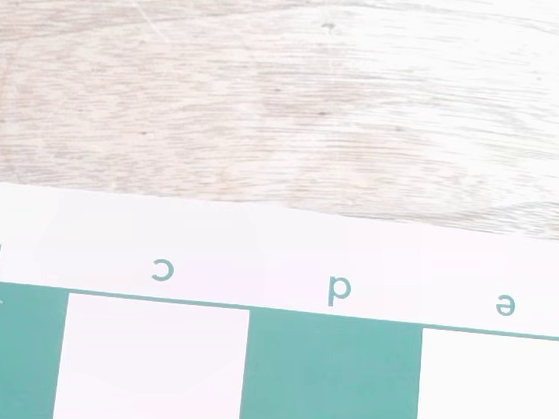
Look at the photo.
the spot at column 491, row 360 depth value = 7.9 inches
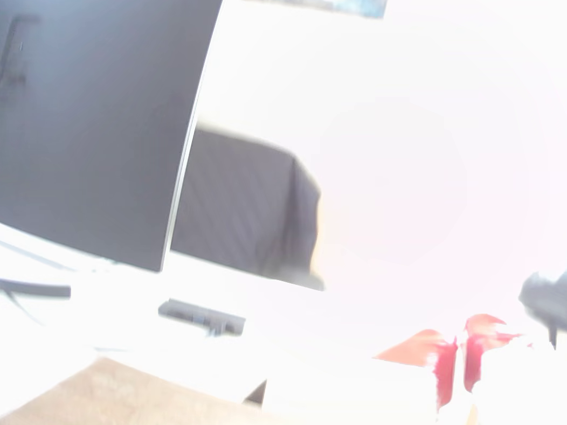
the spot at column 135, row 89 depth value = 24.6 inches
